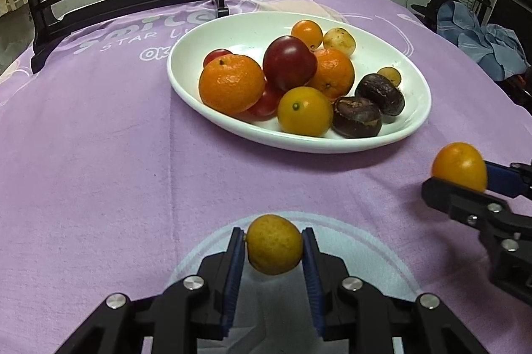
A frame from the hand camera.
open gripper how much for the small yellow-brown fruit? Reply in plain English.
The physical width of the small yellow-brown fruit comes out to 2.5cm.
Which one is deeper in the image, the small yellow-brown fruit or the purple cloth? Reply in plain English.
Depth comparison of the purple cloth and the small yellow-brown fruit: the farther is the purple cloth.
